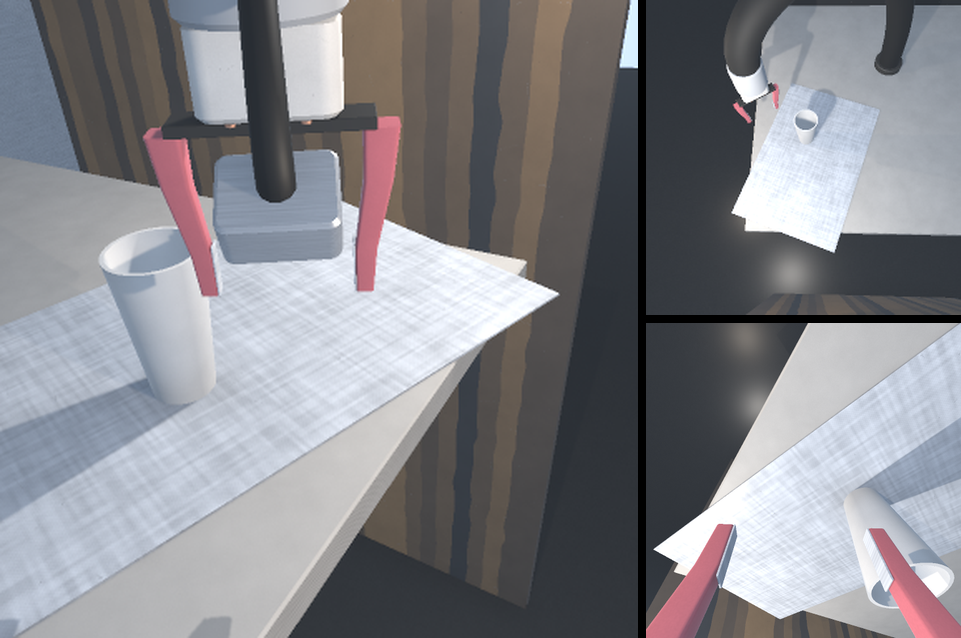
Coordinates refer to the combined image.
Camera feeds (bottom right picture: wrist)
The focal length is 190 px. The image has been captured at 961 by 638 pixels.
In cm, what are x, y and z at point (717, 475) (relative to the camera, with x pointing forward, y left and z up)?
(116.1, 55.3, 3.6)

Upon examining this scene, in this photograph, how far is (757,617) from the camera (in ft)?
1.812

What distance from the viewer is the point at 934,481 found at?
246 mm

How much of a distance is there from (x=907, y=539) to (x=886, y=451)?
99 millimetres

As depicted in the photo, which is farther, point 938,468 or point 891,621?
point 891,621

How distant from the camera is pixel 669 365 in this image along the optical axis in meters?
0.838

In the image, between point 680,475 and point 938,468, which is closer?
point 938,468

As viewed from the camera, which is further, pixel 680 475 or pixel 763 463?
pixel 680 475

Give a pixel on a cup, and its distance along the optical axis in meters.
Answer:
(908, 542), 0.160 meters

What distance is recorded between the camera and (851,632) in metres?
0.721

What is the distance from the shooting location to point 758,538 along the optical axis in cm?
27.5

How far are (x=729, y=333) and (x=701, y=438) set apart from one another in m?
0.534

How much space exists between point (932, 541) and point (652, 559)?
2.020 metres

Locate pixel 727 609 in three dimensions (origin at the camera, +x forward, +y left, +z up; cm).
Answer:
(51.7, 21.6, -36.3)

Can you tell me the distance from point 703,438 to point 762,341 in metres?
0.582

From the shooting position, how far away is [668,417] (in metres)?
0.955

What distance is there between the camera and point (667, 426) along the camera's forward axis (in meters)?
0.977

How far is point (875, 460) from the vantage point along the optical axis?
0.223m
